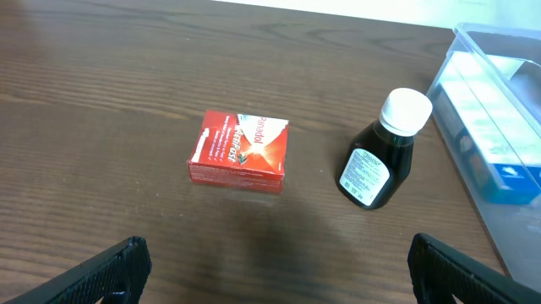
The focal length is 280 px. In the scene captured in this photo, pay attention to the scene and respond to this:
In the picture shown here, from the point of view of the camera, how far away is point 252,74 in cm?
38.4

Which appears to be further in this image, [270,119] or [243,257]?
[270,119]

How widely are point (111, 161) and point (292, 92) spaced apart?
227 mm

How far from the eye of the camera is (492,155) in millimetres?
270

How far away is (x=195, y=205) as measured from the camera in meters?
0.24

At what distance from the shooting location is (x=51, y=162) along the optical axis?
25.9cm

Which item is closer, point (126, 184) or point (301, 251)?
point (301, 251)

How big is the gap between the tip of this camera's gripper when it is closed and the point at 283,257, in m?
0.14

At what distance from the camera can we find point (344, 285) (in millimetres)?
210

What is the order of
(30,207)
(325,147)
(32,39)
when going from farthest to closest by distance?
(32,39), (325,147), (30,207)

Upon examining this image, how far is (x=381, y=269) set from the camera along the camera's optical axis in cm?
22.0

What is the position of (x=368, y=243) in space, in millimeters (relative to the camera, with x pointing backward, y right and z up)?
(-234, 81, -78)

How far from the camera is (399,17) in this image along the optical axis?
55.0cm

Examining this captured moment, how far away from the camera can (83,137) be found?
283 millimetres

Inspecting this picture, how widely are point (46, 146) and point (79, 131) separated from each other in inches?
1.23

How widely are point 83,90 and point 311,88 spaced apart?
28.7 centimetres

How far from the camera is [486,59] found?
270mm

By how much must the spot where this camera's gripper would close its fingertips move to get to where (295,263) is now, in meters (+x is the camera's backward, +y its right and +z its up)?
(-0.122, 0.019, -0.054)

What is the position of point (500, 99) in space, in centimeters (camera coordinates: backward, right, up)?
(-26.9, 22.5, 5.3)

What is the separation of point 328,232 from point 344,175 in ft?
0.18

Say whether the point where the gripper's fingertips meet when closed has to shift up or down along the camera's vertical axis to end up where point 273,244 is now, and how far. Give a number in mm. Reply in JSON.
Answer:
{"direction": "down", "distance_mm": 42}

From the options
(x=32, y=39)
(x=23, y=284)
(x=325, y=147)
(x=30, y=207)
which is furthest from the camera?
(x=32, y=39)

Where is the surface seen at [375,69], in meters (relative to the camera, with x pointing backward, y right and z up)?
(-0.423, 0.159, 0.128)

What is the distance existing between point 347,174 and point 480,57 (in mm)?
186

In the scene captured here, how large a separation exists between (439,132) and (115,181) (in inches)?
14.42

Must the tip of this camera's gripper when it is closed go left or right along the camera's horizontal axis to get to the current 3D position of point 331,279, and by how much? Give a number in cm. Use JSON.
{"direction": "right", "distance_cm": 4.7}

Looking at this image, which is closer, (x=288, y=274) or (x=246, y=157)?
(x=288, y=274)
